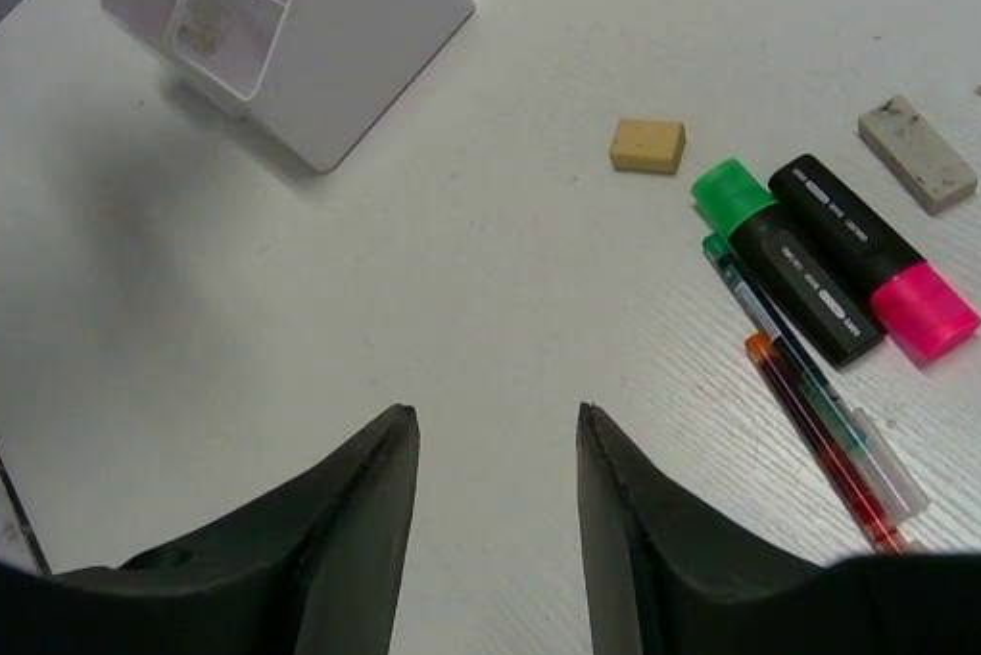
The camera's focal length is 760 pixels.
The pale grey eraser less wide than 40 mm? Write 1 for yes and 0 for no. -> 1
Where along the depth axis is the thin red pen, counting from the camera, in mm? Number only. -> 285
The pale grey eraser: how long, in mm? Number only. -> 55
What's the camera depth reading for the pale grey eraser, in mm? Number only. -> 321
